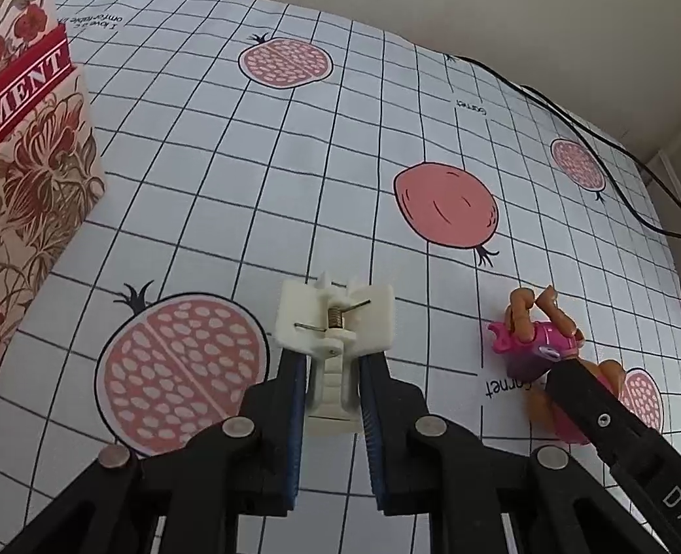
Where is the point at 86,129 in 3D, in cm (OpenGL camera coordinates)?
(-10.1, 5.8, -13.0)

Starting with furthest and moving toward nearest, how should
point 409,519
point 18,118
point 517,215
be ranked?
1. point 517,215
2. point 409,519
3. point 18,118

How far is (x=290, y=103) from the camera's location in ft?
0.756

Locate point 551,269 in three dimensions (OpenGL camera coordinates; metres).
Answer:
(0.134, 0.003, -0.232)

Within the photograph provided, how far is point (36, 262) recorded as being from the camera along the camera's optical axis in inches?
5.05

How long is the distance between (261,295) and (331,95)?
0.151 metres

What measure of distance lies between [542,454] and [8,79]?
0.166m

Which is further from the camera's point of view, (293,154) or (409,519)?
(293,154)

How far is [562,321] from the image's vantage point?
171 mm

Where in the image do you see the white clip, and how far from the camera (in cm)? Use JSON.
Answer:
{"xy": [335, 355], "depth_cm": 11.2}

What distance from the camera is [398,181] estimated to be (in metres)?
0.224

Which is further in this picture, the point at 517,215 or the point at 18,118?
the point at 517,215

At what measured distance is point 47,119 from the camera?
10.3 centimetres

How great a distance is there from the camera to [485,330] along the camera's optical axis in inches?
7.62

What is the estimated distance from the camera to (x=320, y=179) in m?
0.208

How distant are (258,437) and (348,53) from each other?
11.42 inches

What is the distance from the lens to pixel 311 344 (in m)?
0.109

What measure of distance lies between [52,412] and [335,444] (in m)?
0.112
